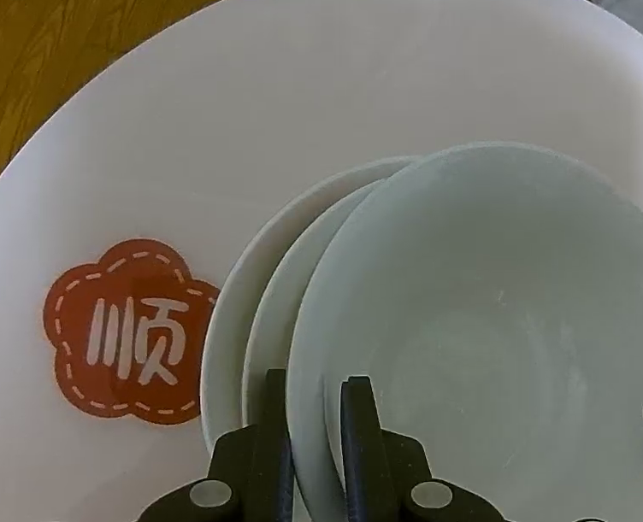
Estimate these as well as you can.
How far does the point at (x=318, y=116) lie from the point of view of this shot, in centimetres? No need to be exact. 25 centimetres
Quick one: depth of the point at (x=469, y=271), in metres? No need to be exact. 0.16 metres
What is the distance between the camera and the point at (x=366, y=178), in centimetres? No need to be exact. 17 centimetres
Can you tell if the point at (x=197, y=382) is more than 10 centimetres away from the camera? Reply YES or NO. YES
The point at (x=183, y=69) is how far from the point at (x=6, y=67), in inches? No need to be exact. 35 inches
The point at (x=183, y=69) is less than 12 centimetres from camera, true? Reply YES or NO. NO
